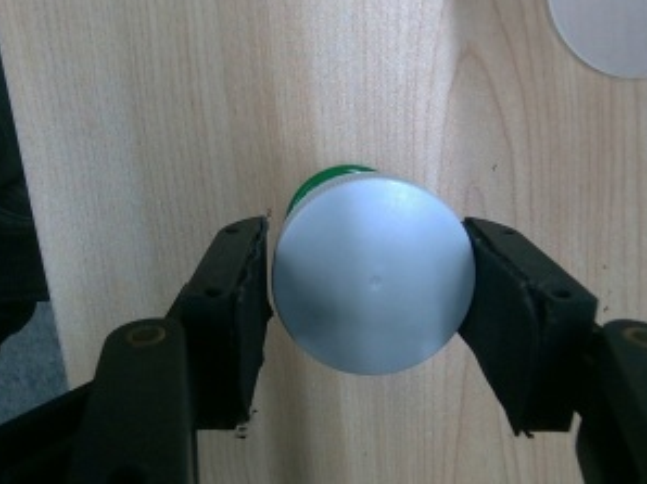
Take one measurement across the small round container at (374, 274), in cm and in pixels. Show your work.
Actual span: about 3.9 cm
Edge pixels: (279, 243), (468, 309)
Span in the image = sqrt((468 - 279)^2 + (309 - 243)^2) = 200 px
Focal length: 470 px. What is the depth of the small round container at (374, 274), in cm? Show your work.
Distance from the camera = focal length * actual span / span in the image = 470 * 3.9 / 200 = 9.2 cm
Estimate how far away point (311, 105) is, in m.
0.140
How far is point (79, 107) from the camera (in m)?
0.138
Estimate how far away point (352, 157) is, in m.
0.143
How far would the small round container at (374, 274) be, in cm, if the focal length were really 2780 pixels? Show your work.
Distance from the camera = focal length * actual span / span in the image = 2780 * 3.9 / 200 = 54.2 cm
